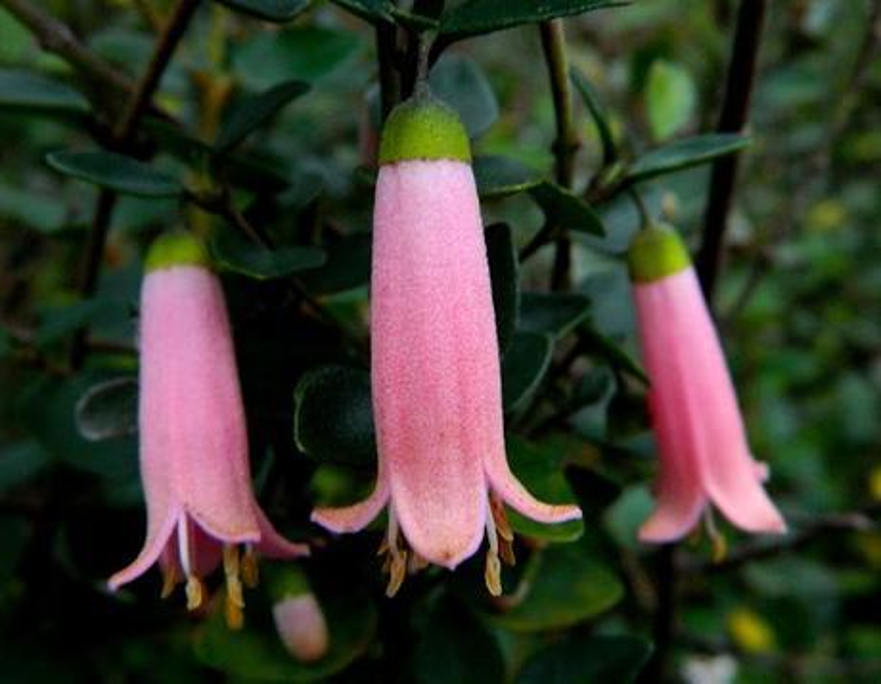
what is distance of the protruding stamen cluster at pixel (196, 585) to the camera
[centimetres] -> 12.6
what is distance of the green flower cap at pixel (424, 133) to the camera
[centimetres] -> 11.8
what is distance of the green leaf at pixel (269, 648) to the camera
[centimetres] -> 14.5
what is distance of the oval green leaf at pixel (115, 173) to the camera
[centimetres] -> 12.9
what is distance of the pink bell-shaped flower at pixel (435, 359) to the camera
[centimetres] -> 11.8
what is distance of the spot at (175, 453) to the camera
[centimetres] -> 12.9
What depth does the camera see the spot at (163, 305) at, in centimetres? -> 13.4
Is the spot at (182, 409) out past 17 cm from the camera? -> no
